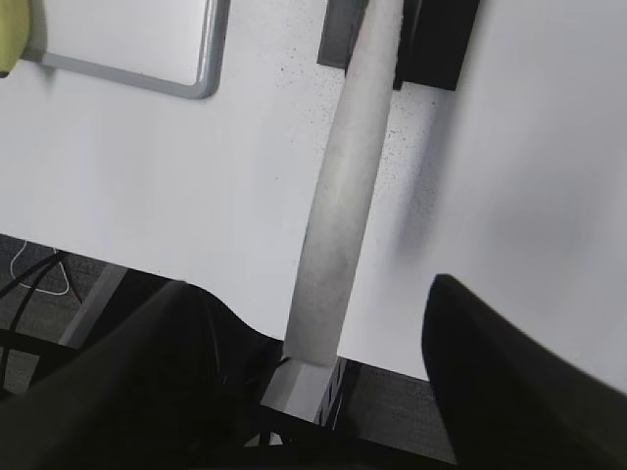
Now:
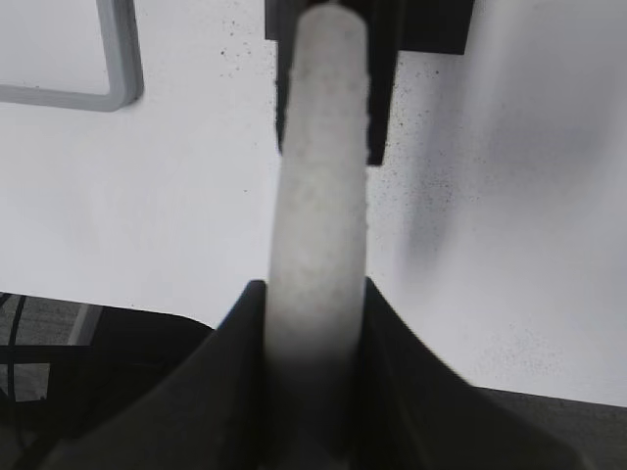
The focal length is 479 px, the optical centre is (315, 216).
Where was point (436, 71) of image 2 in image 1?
[433, 102]
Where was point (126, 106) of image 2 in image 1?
[202, 98]
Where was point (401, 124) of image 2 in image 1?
[403, 139]
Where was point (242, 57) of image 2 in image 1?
[296, 73]
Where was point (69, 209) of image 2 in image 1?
[131, 176]
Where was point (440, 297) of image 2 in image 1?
[418, 291]
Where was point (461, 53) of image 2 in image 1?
[453, 90]
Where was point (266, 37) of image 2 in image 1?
[317, 62]
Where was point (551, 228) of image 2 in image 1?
[509, 238]
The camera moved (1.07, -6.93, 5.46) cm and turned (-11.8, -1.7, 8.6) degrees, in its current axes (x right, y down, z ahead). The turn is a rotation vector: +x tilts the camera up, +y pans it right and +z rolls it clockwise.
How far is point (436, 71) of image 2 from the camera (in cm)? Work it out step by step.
Match in image 1: (433, 102)
Lens distortion: small
Without the rotation = (433, 102) rotated by (11.8, 1.7, -8.6) degrees = (430, -30)
Shift in y = -30 - 71 = -101 px
Pixels from centre = -30 - 216 = -246 px
Depth = (focal length * move down - pixels from centre * move ahead) / shift = (479 * (-6.93) - (-246) * 5.46) / (-101) = (-3319.47 - (-1343.16)) / (-101) = -1976.31 / (-101) = 19.6 cm
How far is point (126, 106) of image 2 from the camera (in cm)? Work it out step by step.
Match in image 1: (202, 98)
Lens distortion: small
Without the rotation = (202, 98) rotated by (11.8, 1.7, -8.6) degrees = (184, 7)
Shift in y = 7 - 106 = -99 px
Pixels from centre = 7 - 216 = -209 px
Depth = (focal length * move down - pixels from centre * move ahead) / shift = (479 * (-6.93) - (-209) * 5.46) / (-99) = (-3319.47 - (-1141.14)) / (-99) = -2178.33 / (-99) = 22.0 cm
